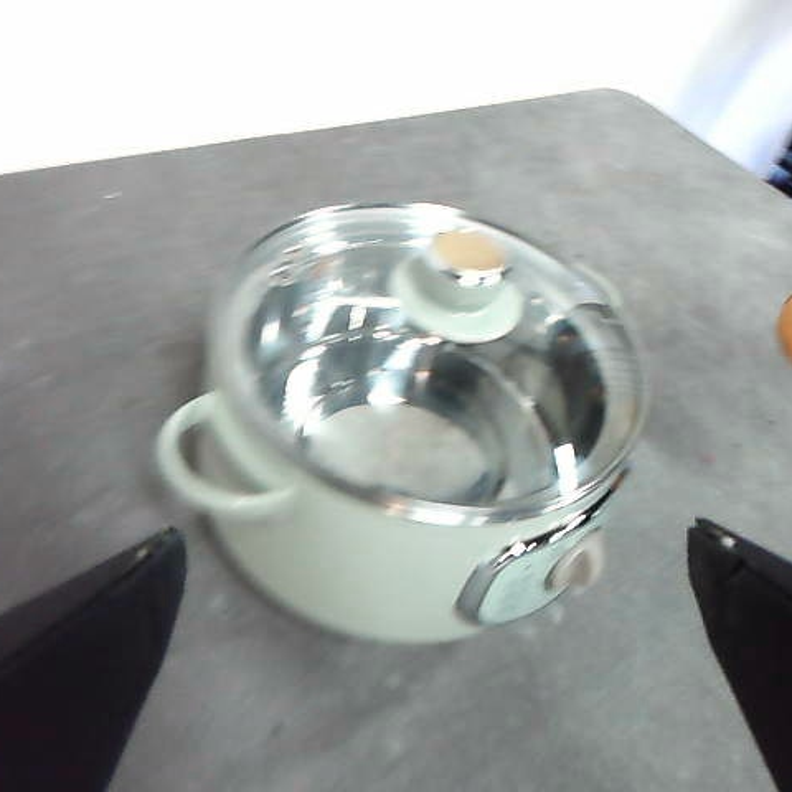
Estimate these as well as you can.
Report fingertip-to-pot located at column 395, row 495 range.
204 mm
